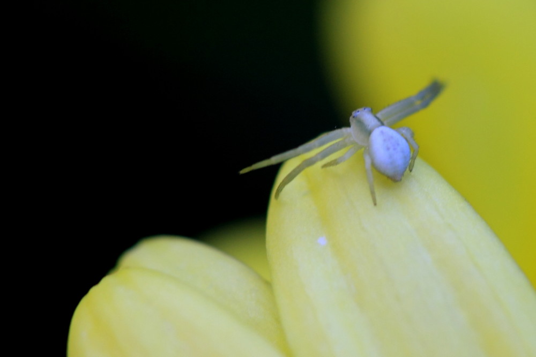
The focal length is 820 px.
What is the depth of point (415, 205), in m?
0.04
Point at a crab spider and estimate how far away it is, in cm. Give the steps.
Pixel: (369, 138)
Edges: (240, 172), (443, 87)
Size in pixels = sqrt((443 - 240)^2 + (172 - 87)^2) = 220 px
Physical size ≈ 1.4 cm
Distance = focal length * physical size / size in pixels = 820 * 1.4 / 220 = 5.2 cm
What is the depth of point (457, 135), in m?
0.06
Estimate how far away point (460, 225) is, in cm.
4.1
